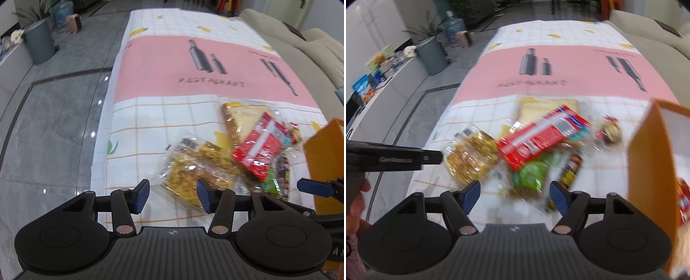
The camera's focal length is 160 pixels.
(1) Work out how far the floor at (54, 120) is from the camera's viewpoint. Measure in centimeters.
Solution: Somewhere near 71.8cm.
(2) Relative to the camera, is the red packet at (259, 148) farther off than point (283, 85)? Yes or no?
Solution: No.
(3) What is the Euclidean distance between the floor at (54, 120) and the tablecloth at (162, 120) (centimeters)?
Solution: About 77.5cm, straight-line.
